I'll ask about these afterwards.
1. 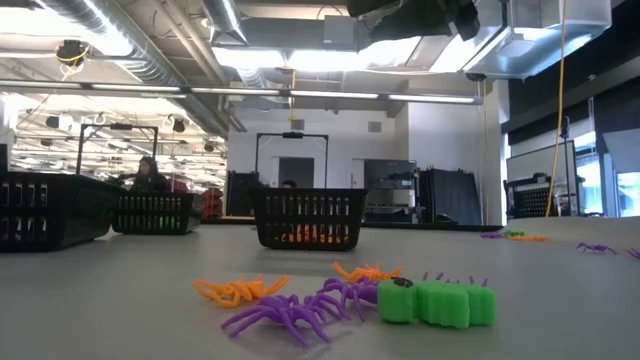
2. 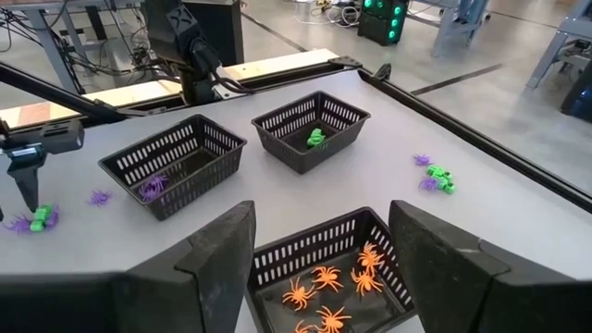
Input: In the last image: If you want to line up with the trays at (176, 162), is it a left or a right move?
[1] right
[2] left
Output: [2] left
